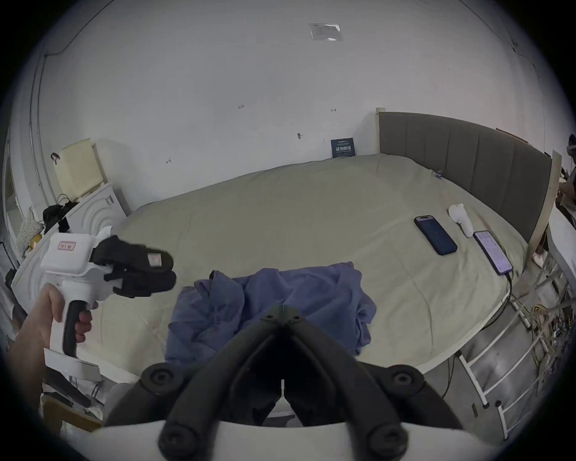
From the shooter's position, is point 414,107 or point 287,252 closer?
point 287,252

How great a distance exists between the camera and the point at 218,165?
1.123m

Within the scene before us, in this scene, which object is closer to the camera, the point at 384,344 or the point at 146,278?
the point at 146,278

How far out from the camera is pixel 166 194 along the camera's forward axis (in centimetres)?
117.9

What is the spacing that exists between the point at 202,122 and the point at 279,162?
2.041 feet

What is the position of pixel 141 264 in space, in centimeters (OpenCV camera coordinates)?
(-17.9, 4.2, 16.2)

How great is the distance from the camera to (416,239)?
14.57 inches

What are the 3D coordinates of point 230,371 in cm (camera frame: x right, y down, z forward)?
(-2.1, 5.1, 4.7)

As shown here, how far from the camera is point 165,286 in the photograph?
189mm

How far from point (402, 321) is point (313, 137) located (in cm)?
117.8

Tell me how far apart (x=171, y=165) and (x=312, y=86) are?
3.759 ft

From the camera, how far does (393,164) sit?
774 mm

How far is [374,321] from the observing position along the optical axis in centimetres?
24.7

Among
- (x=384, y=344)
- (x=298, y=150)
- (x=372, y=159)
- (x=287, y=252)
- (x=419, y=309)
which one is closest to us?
(x=384, y=344)

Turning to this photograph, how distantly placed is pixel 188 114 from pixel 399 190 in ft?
4.282

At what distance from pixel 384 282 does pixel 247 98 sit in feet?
3.982

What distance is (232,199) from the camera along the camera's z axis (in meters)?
0.776

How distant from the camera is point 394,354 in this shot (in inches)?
7.57

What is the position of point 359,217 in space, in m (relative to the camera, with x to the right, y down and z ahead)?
(0.209, -0.037, 0.485)

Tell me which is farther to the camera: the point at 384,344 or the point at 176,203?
the point at 176,203

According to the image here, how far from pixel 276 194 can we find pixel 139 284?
620 mm

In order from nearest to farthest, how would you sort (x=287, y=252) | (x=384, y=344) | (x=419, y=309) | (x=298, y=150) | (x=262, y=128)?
(x=384, y=344), (x=419, y=309), (x=287, y=252), (x=262, y=128), (x=298, y=150)

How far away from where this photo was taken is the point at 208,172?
3.747ft
